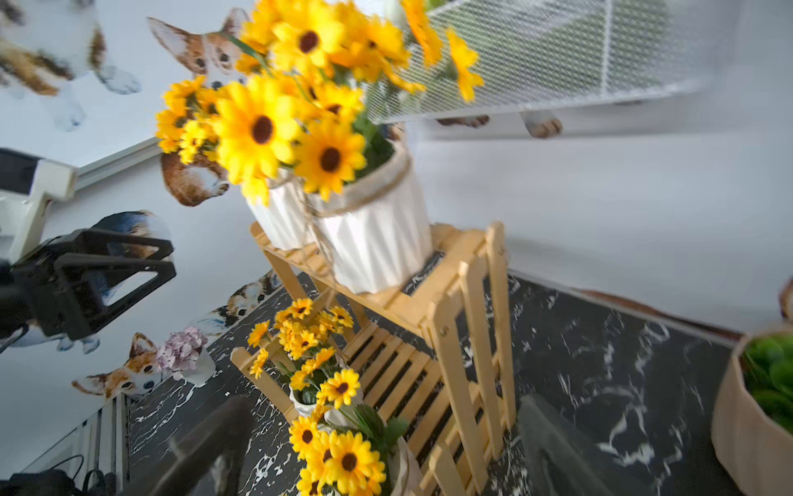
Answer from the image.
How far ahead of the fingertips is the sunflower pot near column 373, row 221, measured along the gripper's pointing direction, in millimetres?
The sunflower pot near column 373, row 221: 111 millimeters.
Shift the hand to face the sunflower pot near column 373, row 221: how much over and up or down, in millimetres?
9 millimeters to the left and 22 millimeters up in the tool frame.
